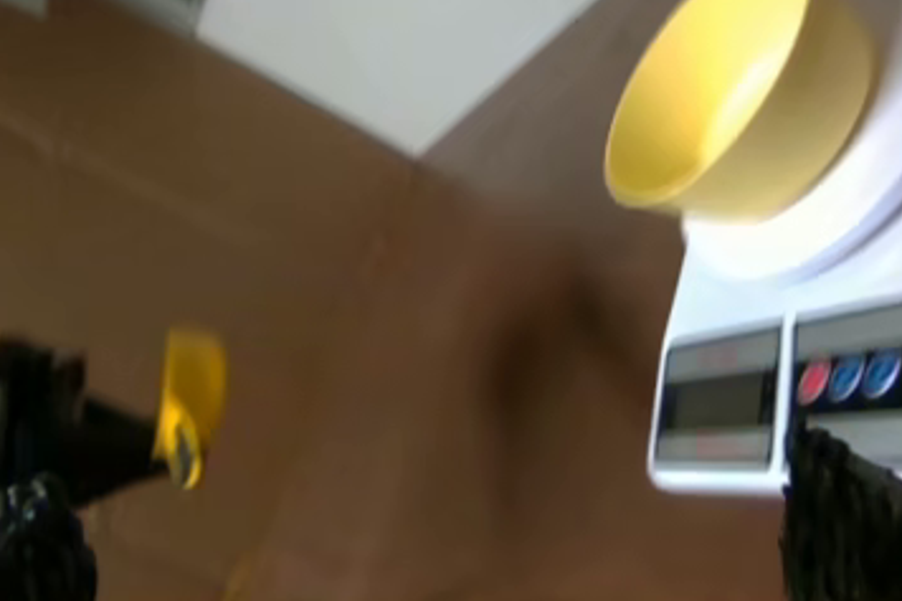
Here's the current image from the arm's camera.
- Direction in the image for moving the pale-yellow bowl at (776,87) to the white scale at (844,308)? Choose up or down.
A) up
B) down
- B
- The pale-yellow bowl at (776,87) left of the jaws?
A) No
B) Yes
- A
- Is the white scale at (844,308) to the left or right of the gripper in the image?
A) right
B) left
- A
